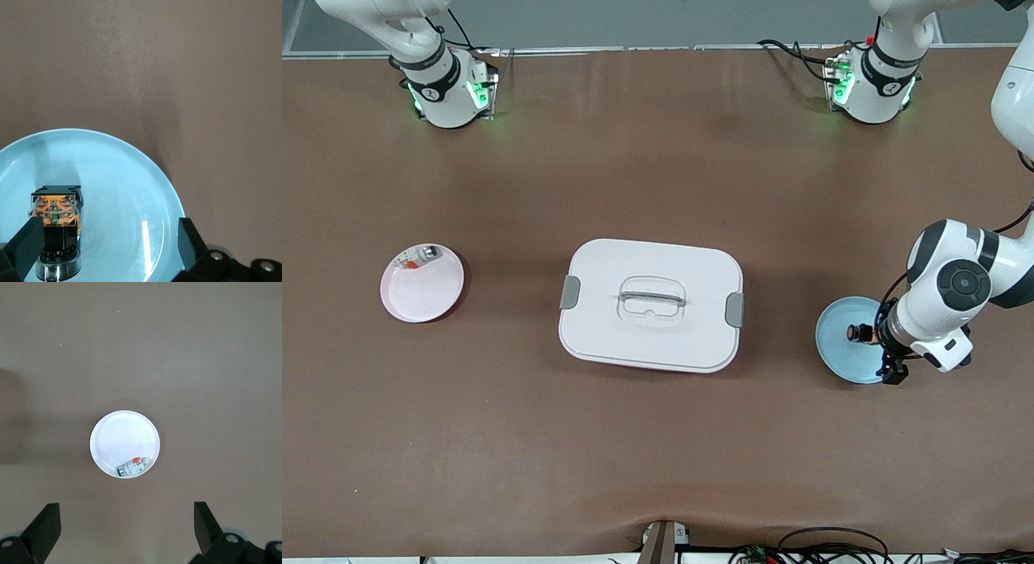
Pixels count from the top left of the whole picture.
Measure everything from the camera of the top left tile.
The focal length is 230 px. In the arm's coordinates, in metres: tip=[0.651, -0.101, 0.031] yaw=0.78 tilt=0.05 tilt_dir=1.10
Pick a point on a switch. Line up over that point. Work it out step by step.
Switch: at (55, 226)
Spot straight below the gripper: (111, 212)
Error right in the image ≈ -0.042 m
Error up in the image ≈ 0.000 m
Image right, in the arm's axes = (cos(yaw), sin(yaw)) = (cos(0.78), sin(0.78)) = (0.711, 0.703)
Image up, in the arm's axes = (-sin(yaw), cos(yaw)) = (-0.703, 0.711)
Move = error right · image right + error up · image up = -0.042 · (0.711, 0.703) + 0.000 · (-0.703, 0.711) = (-0.030, -0.030) m
Goal = tip + move = (0.651, -0.101) + (-0.030, -0.030) = (0.621, -0.131) m
Length of the move = √((-0.030)² + (-0.030)²) = 0.042 m
Lined up already (within 0.02 m)? 0.042 ≥ 0.02, so no
